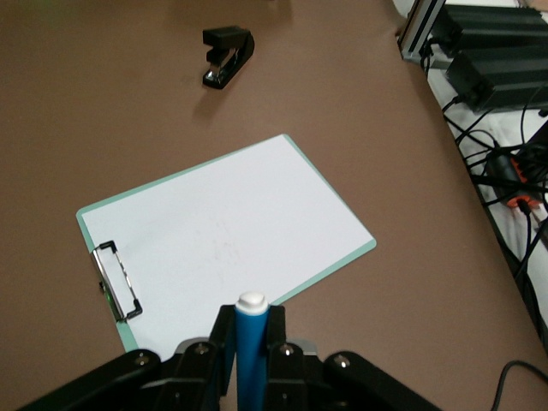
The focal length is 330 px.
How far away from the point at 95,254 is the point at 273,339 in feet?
1.016

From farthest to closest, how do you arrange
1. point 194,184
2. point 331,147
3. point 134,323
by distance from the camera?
point 331,147, point 194,184, point 134,323

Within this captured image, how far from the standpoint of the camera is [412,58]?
2.221ft

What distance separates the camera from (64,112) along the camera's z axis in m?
0.489

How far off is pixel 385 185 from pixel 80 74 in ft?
1.706

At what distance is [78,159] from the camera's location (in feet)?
1.456

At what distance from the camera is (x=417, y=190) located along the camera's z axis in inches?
19.00

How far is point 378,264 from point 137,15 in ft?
2.157

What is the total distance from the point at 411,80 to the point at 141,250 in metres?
0.573

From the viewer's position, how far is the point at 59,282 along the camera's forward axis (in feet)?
1.154

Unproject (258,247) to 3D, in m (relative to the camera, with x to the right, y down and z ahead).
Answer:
(-0.022, 0.049, 0.400)

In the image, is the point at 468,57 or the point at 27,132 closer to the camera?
the point at 27,132

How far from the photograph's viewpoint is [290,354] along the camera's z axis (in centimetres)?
11.5

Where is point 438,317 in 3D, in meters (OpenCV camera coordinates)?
(0.187, 0.127, 0.379)

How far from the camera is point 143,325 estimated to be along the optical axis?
335mm

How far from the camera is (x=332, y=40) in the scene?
0.687 meters

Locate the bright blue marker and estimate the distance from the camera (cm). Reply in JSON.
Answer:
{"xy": [253, 351], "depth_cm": 14.9}

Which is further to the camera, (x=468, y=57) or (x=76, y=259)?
(x=468, y=57)
